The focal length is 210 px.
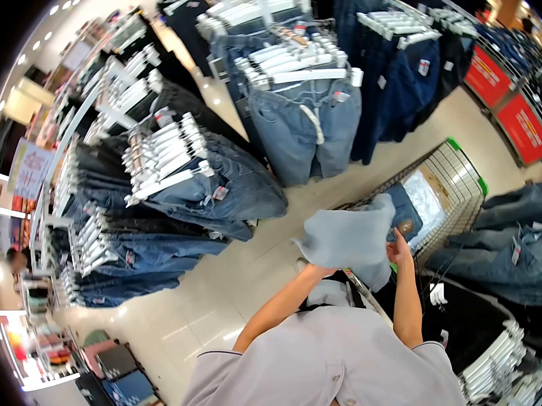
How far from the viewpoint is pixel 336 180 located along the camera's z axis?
1.513 m

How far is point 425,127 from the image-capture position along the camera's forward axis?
4.491 ft

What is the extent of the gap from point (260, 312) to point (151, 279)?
1262 mm

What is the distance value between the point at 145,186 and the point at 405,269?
0.805 meters

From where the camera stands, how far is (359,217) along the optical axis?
35.4 centimetres

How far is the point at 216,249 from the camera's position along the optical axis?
1.517 metres

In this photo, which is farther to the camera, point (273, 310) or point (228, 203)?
point (228, 203)

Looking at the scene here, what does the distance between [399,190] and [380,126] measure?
0.457 m

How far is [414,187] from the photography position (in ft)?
3.176

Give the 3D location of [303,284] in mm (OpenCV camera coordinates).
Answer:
(61, 159, 379)

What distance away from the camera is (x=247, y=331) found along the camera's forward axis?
0.384 m

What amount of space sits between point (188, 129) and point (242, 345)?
22.61 inches

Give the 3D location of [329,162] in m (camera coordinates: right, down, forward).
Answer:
(0.365, -0.257, 1.259)

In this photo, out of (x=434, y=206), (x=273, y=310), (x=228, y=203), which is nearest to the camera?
(x=273, y=310)

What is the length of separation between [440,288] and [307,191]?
1159mm

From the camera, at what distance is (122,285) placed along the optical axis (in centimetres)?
97.7

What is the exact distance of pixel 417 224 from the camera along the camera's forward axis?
87.0 cm

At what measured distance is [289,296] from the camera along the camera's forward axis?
0.384 m

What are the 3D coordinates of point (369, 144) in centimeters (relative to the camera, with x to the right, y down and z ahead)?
(66.2, -41.7, 127.3)

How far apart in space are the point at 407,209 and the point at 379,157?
0.762 m

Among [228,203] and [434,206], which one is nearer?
[228,203]

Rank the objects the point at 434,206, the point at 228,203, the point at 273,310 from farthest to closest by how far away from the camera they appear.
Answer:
1. the point at 434,206
2. the point at 228,203
3. the point at 273,310
